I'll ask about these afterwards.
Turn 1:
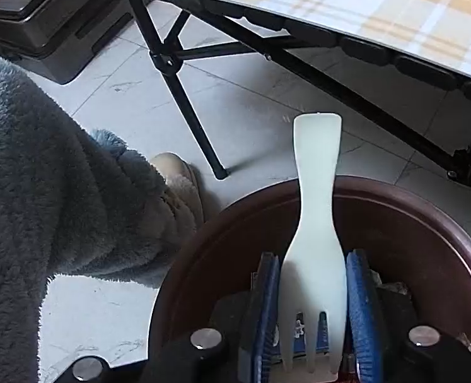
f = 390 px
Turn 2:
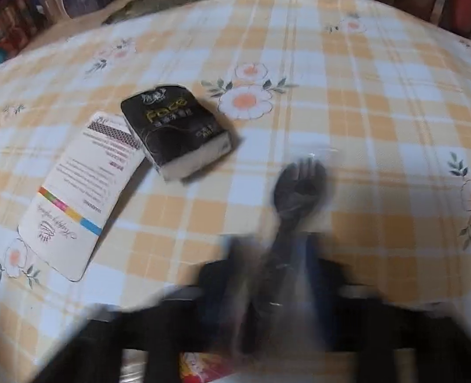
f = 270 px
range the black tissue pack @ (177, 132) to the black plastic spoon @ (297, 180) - 73 millimetres
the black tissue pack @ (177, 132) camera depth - 147 millimetres
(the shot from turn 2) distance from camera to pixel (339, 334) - 72 millimetres
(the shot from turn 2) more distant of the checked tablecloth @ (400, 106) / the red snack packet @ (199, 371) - the checked tablecloth
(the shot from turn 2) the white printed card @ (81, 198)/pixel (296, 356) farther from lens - the white printed card @ (81, 198)
